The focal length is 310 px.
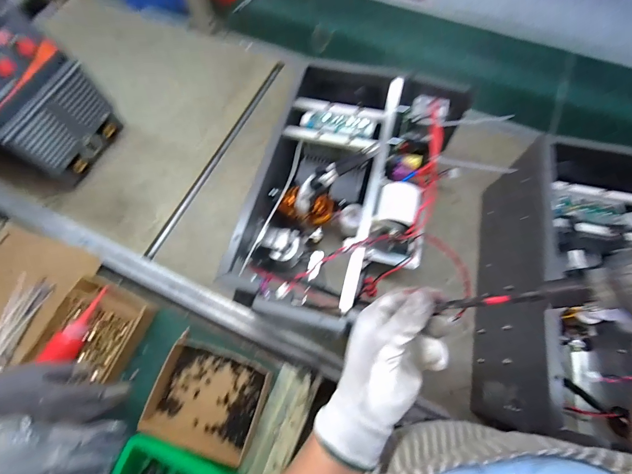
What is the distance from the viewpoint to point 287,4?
91.6cm

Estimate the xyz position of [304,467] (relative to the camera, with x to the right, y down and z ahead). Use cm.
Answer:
(-1.0, 21.2, 28.3)

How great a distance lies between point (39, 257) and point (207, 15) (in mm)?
727

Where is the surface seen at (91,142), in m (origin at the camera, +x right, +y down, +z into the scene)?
(-0.504, -0.212, 0.691)

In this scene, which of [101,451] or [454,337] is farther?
[454,337]

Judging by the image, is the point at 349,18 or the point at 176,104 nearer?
the point at 176,104

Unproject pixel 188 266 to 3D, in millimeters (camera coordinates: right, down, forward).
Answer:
(-255, 60, 616)

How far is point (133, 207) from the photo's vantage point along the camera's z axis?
663mm

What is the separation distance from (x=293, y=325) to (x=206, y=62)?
0.733m

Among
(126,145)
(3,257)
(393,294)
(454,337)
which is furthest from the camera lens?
(126,145)

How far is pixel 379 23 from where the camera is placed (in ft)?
2.827

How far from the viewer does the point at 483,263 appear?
0.585m

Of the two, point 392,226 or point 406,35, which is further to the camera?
point 406,35

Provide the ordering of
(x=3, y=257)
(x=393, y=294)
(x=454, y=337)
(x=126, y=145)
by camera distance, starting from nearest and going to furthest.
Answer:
1. (x=393, y=294)
2. (x=454, y=337)
3. (x=3, y=257)
4. (x=126, y=145)

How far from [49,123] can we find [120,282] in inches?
12.73

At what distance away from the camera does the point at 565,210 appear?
0.467m

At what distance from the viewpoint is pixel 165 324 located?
1.848ft

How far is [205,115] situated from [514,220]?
2.365 feet

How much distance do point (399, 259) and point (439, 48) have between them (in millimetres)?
694

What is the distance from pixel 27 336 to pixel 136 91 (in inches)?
23.84

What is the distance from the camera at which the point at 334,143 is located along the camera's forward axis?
533 millimetres

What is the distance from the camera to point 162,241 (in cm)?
63.7

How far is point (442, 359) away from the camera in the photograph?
257mm
